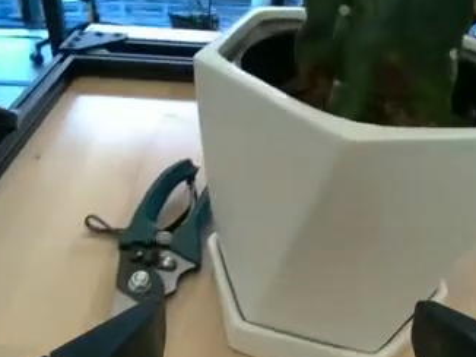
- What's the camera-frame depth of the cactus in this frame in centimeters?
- 16.2 centimeters
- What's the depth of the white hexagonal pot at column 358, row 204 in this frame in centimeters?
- 15.9 centimeters
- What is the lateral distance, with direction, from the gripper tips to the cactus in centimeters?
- Right: 4.0 centimeters
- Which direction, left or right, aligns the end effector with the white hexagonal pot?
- Right
